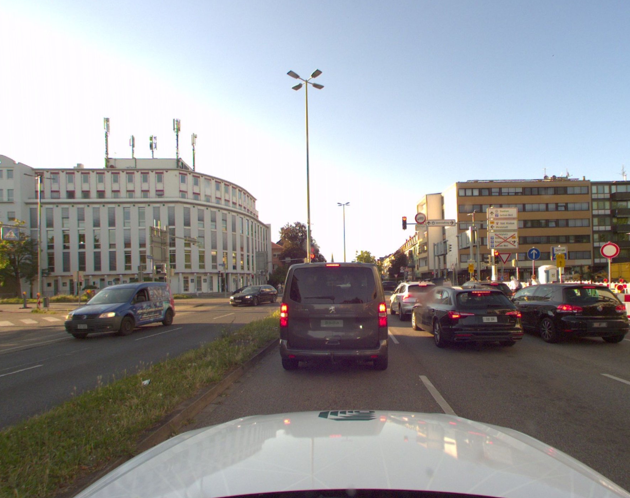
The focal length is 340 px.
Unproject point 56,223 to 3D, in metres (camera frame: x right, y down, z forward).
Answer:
(-41.71, -3.71, 60.12)

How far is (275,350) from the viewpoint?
7894 mm

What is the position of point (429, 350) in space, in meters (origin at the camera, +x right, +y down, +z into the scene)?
(2.62, 2.28, 7.50)

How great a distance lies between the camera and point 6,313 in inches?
1131

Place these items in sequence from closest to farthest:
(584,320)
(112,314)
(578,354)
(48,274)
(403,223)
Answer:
(578,354), (584,320), (112,314), (403,223), (48,274)

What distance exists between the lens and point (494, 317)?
691 cm

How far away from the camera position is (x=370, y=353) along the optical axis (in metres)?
5.32

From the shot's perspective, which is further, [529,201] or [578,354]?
[529,201]

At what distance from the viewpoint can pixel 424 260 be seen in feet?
235

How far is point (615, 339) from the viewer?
7.61 metres

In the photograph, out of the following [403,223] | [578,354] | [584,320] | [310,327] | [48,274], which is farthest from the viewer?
[48,274]

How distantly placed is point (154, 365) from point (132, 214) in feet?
198

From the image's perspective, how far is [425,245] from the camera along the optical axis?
7118cm

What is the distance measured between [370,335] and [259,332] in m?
4.90

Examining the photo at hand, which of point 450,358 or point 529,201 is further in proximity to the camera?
point 529,201

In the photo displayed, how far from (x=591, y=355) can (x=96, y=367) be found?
387 inches

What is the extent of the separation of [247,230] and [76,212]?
28.2m

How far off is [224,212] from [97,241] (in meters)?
23.3

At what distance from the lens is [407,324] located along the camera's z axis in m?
12.2

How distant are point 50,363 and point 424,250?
6459 centimetres

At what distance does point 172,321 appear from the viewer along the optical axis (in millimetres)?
14788

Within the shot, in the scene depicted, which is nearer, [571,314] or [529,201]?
[571,314]

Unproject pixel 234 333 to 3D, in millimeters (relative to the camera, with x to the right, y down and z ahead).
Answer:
(-2174, 2307, 9460)
